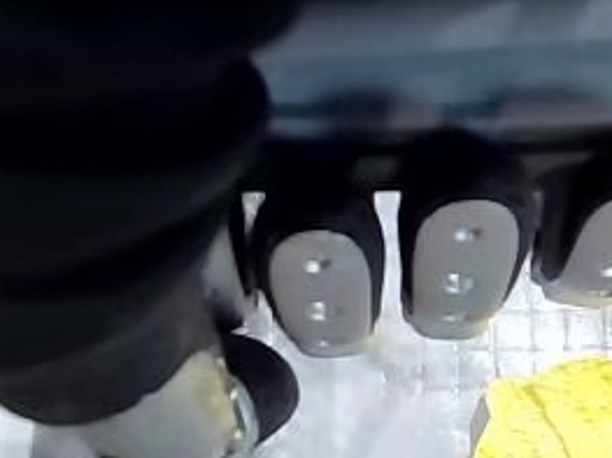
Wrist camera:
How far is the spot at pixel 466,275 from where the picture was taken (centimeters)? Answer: Approximately 9.1 centimeters
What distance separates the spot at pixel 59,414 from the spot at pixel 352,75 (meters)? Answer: Approximately 0.048 meters
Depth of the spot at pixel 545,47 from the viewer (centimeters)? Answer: Approximately 7.4 centimeters
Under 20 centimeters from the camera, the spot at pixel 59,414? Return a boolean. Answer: True
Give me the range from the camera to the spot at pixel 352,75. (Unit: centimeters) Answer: Approximately 7.8 centimeters
